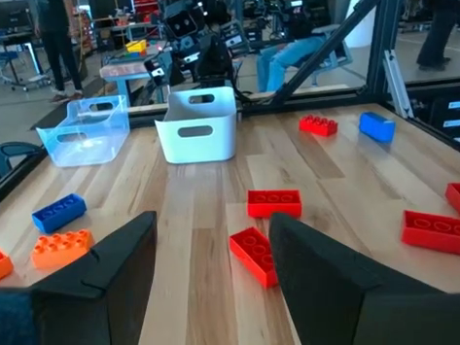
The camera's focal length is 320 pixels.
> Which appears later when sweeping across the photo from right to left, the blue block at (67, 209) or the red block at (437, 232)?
the blue block
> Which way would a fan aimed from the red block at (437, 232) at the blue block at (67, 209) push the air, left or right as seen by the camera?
left
